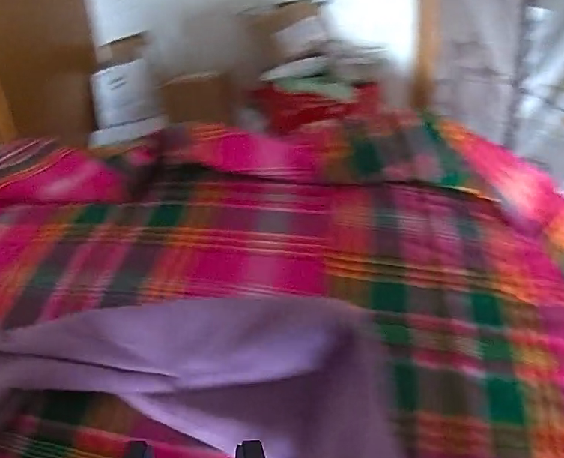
the depth at the point at x=314, y=43? Use millimeters.

1140 millimetres

Need depth of the point at x=117, y=158 from the camera. Use millimeters.

491 millimetres

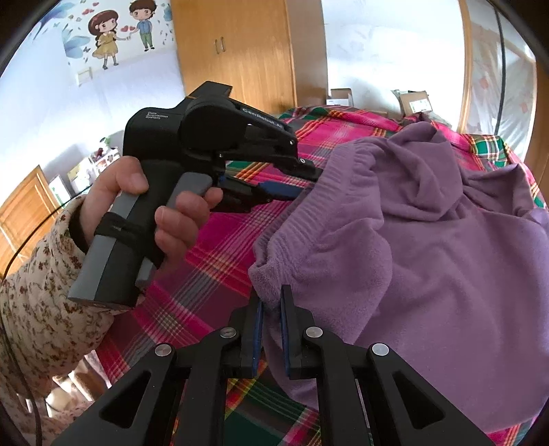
the depth at the point at x=266, y=371? Use millimeters.

120 millimetres

Need depth of the point at x=133, y=298 from the camera. Use millimeters.

96 millimetres

